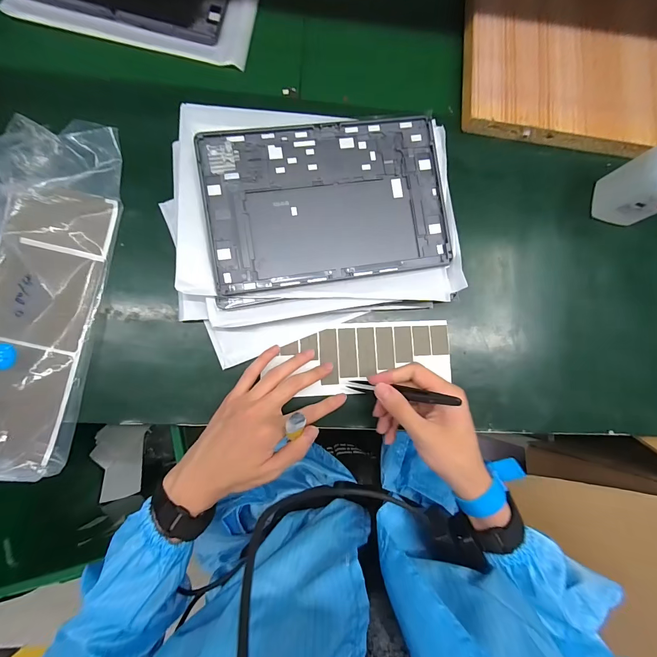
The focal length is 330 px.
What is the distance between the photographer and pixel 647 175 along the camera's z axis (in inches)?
14.07

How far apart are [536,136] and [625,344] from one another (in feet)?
0.926

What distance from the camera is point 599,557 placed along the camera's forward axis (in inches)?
15.74

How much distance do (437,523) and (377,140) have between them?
398 mm

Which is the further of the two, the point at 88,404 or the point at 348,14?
the point at 348,14

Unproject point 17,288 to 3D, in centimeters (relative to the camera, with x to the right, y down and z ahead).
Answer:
(-31.1, -4.0, 32.8)

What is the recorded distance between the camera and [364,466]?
1.529 feet

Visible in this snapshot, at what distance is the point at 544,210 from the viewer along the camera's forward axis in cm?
42.4

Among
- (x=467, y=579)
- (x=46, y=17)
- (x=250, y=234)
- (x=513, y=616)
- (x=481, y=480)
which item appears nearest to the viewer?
(x=513, y=616)

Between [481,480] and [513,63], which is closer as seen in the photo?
[481,480]

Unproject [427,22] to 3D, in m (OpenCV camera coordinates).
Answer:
(0.207, -0.637, 0.683)

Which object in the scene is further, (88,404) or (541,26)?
(541,26)

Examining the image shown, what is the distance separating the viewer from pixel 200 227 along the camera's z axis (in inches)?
13.09

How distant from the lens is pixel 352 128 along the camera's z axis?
0.359 meters

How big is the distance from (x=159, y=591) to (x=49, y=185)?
0.401m

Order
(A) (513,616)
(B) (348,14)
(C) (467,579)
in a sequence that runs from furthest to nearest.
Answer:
(B) (348,14) → (C) (467,579) → (A) (513,616)

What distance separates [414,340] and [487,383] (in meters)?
0.102

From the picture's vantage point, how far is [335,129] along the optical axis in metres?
0.356

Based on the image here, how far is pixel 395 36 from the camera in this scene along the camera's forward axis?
41.2 centimetres

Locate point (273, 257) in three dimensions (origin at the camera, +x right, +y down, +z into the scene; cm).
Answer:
(-5.8, -7.5, 34.7)

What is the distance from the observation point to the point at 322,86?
1.360 ft

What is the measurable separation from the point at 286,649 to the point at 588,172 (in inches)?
23.59

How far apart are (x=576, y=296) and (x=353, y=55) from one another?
41.0cm
